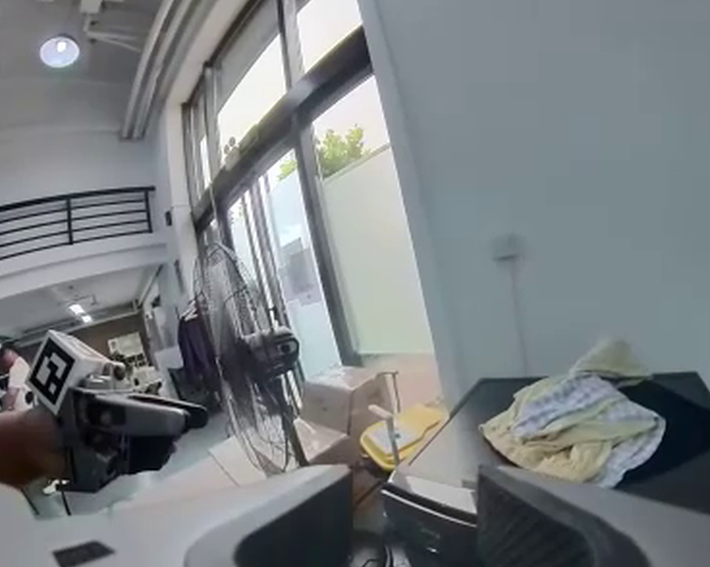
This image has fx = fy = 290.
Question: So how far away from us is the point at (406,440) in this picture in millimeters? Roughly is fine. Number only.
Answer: 1042

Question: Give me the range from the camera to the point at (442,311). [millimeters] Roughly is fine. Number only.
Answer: 1130

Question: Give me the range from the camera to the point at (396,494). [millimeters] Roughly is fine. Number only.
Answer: 416

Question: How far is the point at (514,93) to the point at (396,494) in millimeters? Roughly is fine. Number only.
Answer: 1195

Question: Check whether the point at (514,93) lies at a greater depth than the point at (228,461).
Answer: No

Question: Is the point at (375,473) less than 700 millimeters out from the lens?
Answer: No

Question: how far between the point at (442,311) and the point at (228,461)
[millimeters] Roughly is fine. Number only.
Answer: 2323

